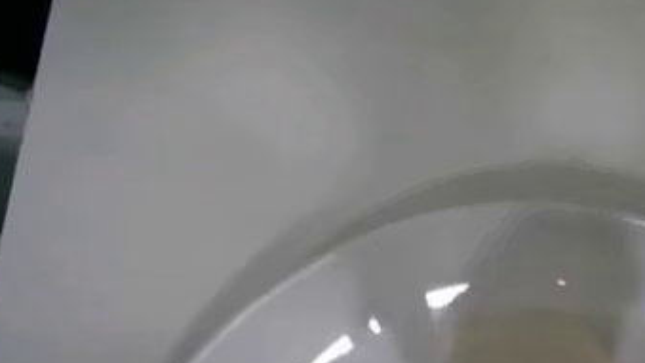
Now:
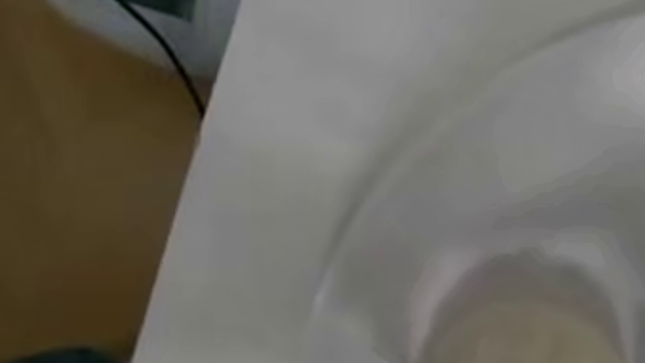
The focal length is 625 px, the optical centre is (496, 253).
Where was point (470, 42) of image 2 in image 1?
[219, 285]
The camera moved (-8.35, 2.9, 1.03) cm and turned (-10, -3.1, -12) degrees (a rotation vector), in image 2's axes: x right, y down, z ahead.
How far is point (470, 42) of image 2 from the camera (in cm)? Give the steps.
In image 1: (219, 285)
Lens distortion: small
Without the rotation = (219, 285) rotated by (10, 3.1, 12) degrees = (266, 122)
Parallax in x = 266 − 470 = -204 px
Pixels from centre = 266 − 496 = -230 px
Depth = (focal length × move right − pixels from centre × move ahead) ÷ parallax = (625 × (-8.35) − (-230) × 1.03) ÷ (-204) = (-5218.75 − (-236.9)) ÷ (-204) = -4981.85 ÷ (-204) = 24.4 cm
